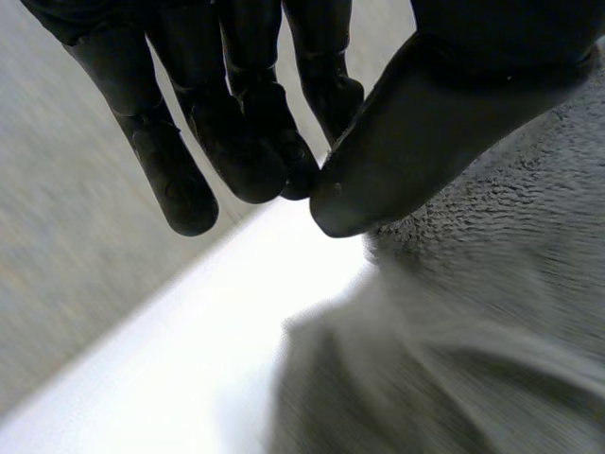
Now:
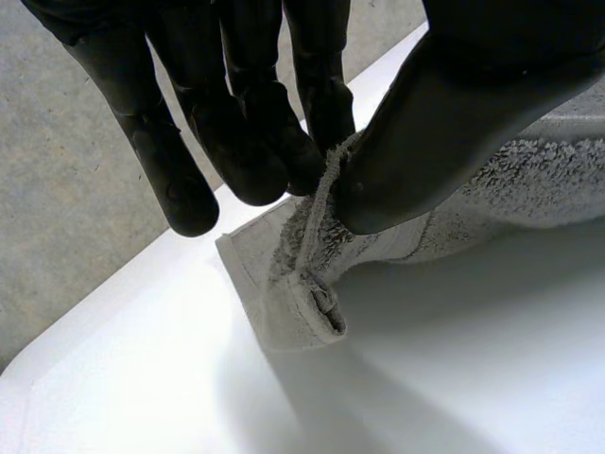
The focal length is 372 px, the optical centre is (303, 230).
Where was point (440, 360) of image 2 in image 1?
out of view
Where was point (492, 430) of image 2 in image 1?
out of view
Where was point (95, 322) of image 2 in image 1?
[32, 442]
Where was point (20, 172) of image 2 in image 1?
out of view
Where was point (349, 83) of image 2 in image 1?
hidden
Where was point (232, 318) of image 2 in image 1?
out of view
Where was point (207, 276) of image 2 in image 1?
[167, 396]
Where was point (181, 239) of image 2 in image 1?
[145, 330]
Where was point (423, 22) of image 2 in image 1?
hidden
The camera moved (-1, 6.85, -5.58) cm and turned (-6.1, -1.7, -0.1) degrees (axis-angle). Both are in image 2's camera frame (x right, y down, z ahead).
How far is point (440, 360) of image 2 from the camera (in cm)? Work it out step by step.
Same point in image 1: out of view, so can't triangulate
Depth by eye ≈ 19.9 cm
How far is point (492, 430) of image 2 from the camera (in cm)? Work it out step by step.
Same point in image 1: out of view, so can't triangulate
Depth by eye ≈ 16.0 cm
